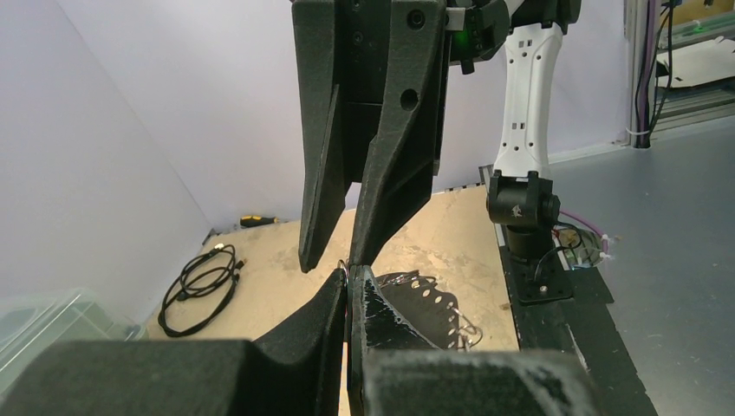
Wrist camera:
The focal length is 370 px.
Question: Need the farther of the spot at (134, 334) and the spot at (289, 165) from the camera.
Answer: The spot at (289, 165)

Question: Which is at a greater distance from the camera, the spot at (484, 221) or the spot at (399, 90)?
Answer: The spot at (484, 221)

Question: Less than 500 millimetres between the lens and the spot at (452, 220)? Yes or no?
Answer: No

Question: What's the distance to the spot at (222, 324) from the camera position?
Answer: ~678 millimetres

Question: 340 millimetres — is the spot at (588, 113) closer than that to the camera? Yes or no?
Answer: No

Question: If you stretched a string from the spot at (452, 220) straight to the spot at (588, 113), how long would it be?
Answer: ~341 millimetres

